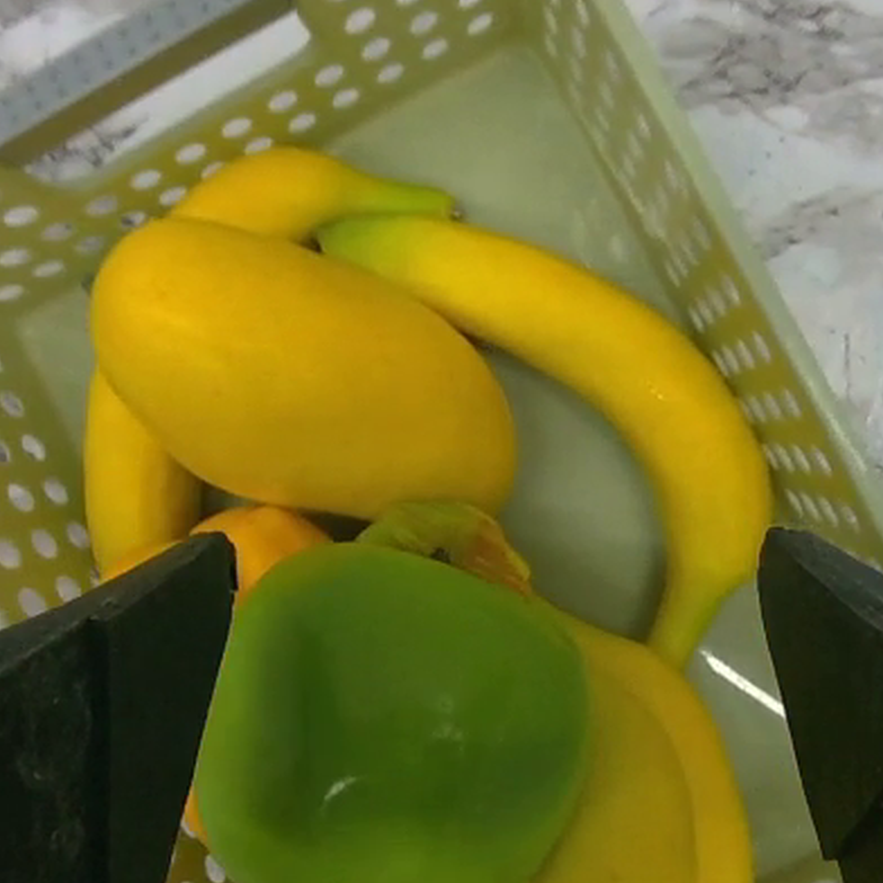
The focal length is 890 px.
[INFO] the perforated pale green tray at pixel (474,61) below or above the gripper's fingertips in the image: Above.
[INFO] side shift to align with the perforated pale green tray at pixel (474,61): 0.009 m to the left.
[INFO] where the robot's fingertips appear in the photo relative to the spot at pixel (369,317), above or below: Below.
